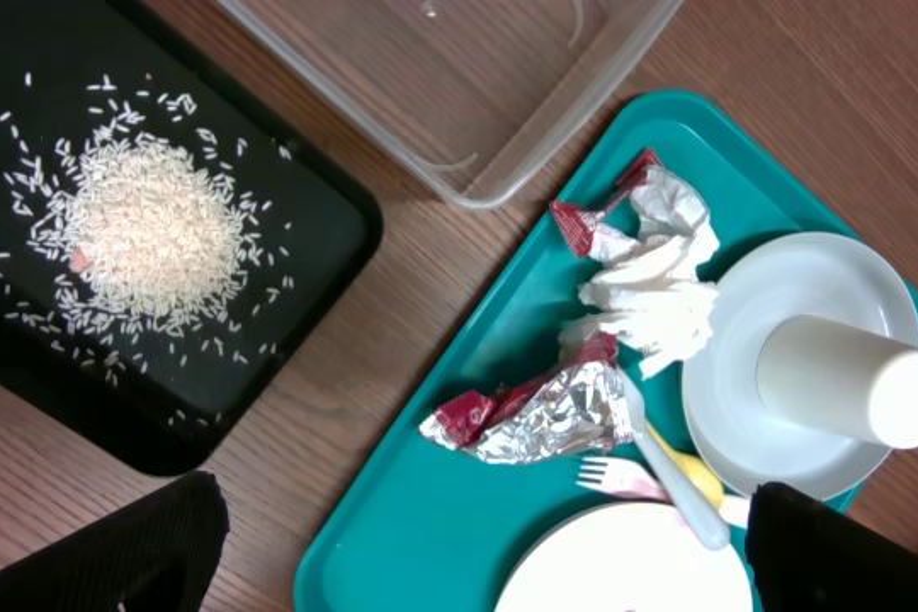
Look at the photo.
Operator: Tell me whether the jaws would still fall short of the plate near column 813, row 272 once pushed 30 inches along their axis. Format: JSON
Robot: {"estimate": false}
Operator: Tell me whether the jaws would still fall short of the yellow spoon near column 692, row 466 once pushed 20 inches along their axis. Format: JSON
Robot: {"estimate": false}
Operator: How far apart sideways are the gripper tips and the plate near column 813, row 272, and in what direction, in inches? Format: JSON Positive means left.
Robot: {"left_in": -8.8}
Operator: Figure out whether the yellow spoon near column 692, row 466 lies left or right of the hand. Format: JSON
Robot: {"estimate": "right"}
